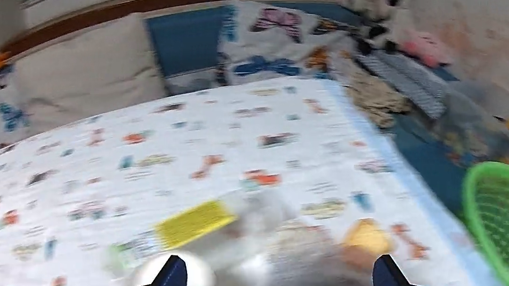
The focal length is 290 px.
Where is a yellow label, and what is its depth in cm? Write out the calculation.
Pixel: (209, 216)
Edges: (160, 239), (226, 208)
Span in pixels = √((226 − 160)² + (239 − 208)²) = 73 px
Physical span ≈ 6.0 cm
Distance = focal length × physical span ÷ span in pixels = 290 × 6.0 ÷ 73 = 23.8 cm
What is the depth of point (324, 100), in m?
0.500
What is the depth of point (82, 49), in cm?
81.1
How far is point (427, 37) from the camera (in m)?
0.998
